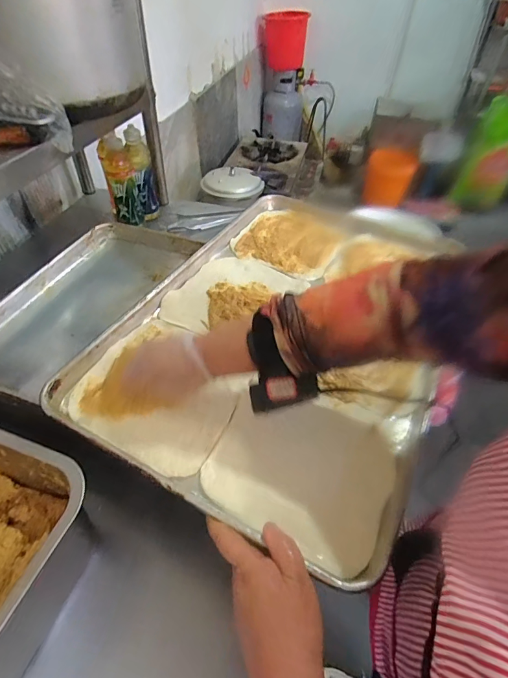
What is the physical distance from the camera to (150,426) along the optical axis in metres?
0.42

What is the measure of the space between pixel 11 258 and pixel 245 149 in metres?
1.98

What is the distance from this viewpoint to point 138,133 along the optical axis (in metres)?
0.91

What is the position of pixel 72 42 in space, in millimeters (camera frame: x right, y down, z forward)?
(-291, -474, 595)

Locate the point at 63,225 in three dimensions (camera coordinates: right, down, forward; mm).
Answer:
(-511, -305, 998)

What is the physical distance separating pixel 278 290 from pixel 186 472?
32.2 cm

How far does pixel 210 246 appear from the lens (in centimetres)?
65.0

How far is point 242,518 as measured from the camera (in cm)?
35.7

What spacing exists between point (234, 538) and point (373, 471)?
164 mm

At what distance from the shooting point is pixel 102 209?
47.15 inches

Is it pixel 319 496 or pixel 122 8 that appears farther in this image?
pixel 122 8

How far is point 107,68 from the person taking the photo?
2.155 ft

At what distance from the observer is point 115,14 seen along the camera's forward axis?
0.62 metres

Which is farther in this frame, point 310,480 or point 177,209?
point 177,209

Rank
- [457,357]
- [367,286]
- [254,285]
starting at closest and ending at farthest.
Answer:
[457,357], [367,286], [254,285]

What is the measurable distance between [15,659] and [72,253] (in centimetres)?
57.4

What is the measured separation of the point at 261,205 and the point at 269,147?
205.1 cm

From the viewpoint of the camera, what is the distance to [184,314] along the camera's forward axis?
21.68 inches

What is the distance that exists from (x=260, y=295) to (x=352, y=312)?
26.8 cm

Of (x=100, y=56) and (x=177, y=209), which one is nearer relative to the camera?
(x=100, y=56)

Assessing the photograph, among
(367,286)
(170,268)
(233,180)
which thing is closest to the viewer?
(367,286)

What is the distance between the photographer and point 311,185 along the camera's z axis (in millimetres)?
2654

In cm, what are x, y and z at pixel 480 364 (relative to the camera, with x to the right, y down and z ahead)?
(17.2, 1.9, 28.3)
